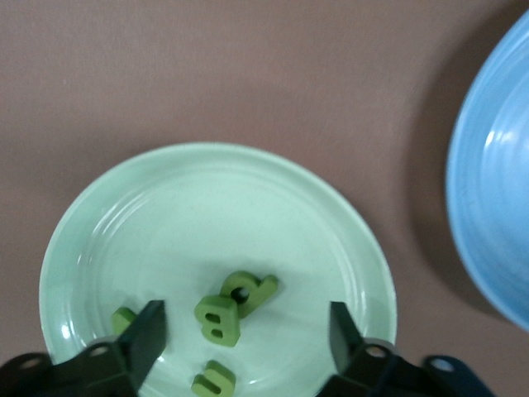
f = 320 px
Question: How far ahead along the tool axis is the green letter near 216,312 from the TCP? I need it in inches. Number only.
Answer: 0.7

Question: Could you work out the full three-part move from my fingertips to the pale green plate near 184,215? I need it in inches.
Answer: left by 1.5, up by 2.0, forward by 1.1

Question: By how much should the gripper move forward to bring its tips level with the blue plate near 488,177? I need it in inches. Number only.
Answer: 0.5

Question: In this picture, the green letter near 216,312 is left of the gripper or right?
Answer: left

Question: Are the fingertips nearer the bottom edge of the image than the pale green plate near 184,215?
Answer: yes

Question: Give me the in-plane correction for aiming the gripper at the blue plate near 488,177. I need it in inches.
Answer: right by 5.1, up by 2.9

